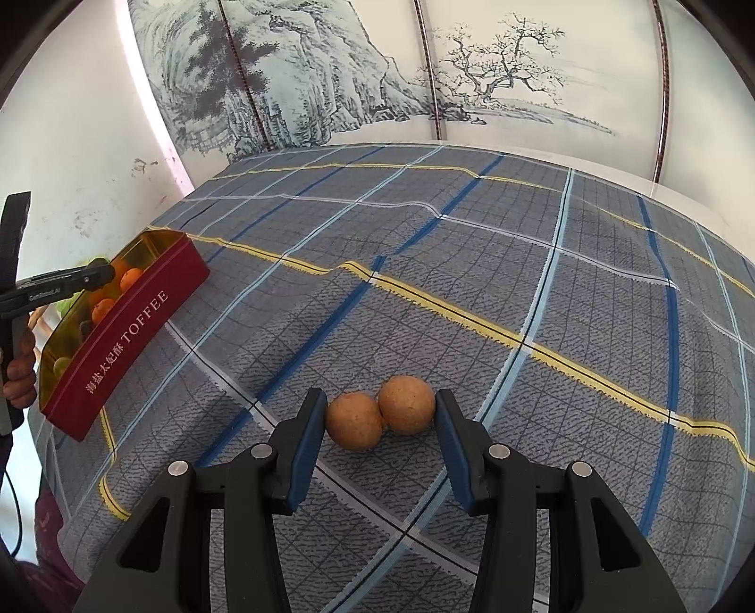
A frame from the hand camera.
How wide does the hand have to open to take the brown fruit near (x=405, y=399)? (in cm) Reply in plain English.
roughly 2.3 centimetres
